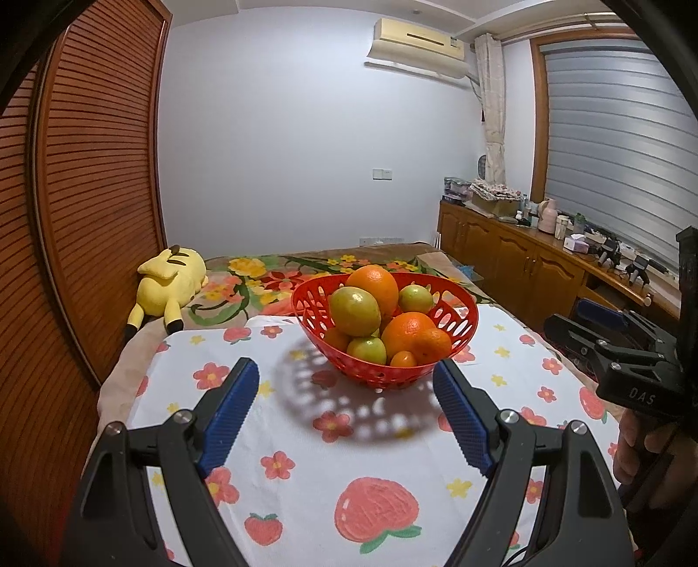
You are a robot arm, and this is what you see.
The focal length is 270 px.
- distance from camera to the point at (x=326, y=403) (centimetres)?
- Approximately 30.6 centimetres.
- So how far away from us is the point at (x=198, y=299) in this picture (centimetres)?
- Close to 94.3 centimetres.
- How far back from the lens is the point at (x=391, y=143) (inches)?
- About 76.7 inches.
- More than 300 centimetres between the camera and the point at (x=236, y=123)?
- no
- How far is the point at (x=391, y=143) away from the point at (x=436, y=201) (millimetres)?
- Around 689 millimetres, point to point.
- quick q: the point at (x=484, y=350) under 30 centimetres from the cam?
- no
